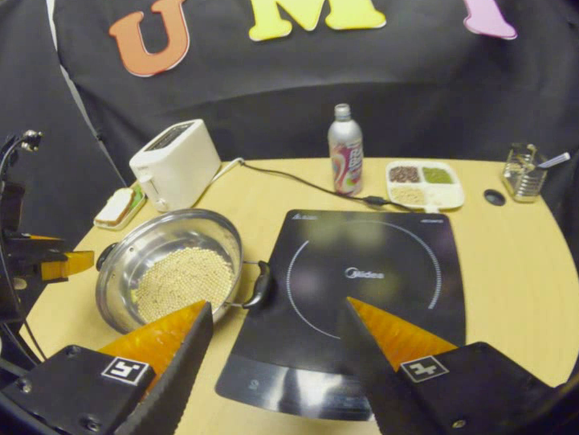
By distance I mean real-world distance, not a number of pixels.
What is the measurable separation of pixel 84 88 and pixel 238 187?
32.72 inches

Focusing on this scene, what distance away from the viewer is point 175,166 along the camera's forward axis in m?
0.508

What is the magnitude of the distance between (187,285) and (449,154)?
74.1 cm

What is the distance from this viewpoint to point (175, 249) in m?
0.427

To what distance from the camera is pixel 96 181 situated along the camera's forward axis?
2.635ft

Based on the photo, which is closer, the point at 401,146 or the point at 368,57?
the point at 368,57

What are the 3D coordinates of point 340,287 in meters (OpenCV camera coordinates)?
(0.065, 0.101, 0.315)

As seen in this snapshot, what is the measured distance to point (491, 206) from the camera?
0.397 m

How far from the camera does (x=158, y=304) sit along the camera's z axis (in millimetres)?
351

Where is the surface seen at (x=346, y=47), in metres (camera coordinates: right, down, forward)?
(0.149, -0.468, 0.492)

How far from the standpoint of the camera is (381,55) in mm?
483

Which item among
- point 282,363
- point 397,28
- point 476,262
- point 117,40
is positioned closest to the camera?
point 282,363

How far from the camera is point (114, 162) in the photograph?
3.000 ft

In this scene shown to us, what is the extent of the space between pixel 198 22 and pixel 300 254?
74.0 centimetres

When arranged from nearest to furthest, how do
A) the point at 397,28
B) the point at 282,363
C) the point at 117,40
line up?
the point at 282,363
the point at 397,28
the point at 117,40

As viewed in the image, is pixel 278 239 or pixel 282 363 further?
pixel 278 239

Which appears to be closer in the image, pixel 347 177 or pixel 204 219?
pixel 204 219

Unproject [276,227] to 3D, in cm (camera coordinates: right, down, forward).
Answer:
(-2.4, 2.3, 49.2)

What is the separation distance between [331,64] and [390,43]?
172 mm

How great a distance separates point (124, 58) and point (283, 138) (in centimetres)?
64.9

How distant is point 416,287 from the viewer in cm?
28.3

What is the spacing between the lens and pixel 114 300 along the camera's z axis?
1.048ft

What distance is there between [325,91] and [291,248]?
1.560 feet
